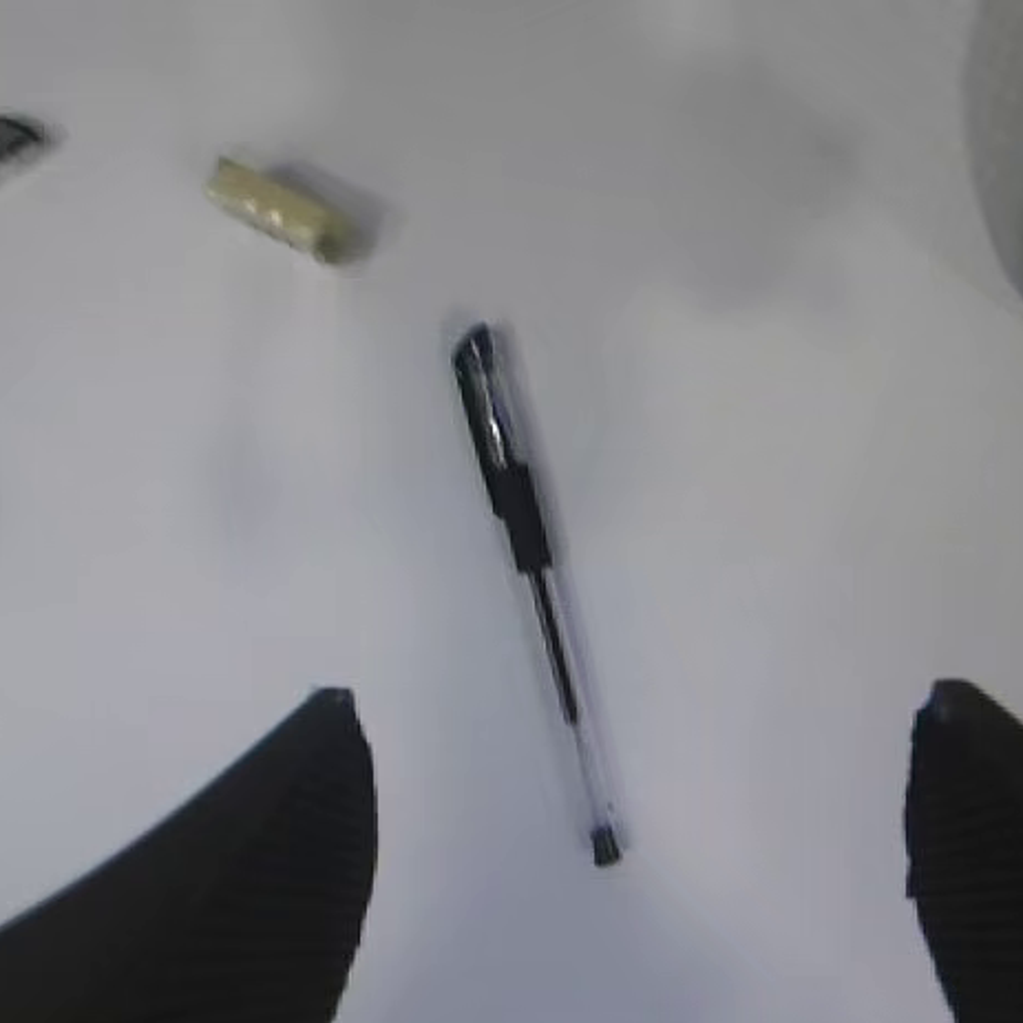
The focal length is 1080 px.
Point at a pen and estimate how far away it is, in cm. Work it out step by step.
Location: (507, 476)
Endpoints: (468, 333), (613, 863)
Apparent size = √((613 - 468)² + (863 - 333)²) = 549 px
Physical size ≈ 15.7 cm
Depth = focal length × physical size / apparent size = 1080 × 15.7 / 549 = 30.9 cm
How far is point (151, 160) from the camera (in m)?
0.31
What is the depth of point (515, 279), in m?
0.31
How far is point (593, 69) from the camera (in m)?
0.31
